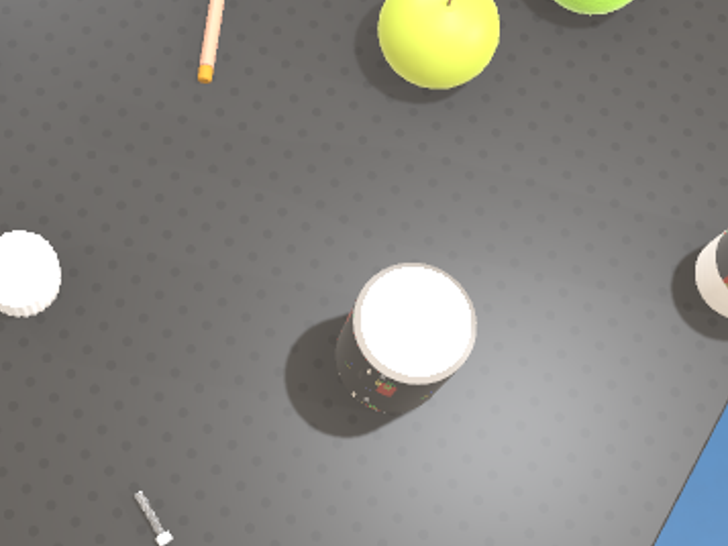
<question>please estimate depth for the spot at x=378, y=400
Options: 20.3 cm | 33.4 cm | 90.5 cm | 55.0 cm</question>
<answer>90.5 cm</answer>
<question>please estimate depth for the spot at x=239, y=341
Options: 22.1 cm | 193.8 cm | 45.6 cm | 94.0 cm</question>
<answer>94.0 cm</answer>
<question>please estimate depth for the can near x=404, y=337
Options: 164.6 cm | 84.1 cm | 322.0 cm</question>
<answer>84.1 cm</answer>
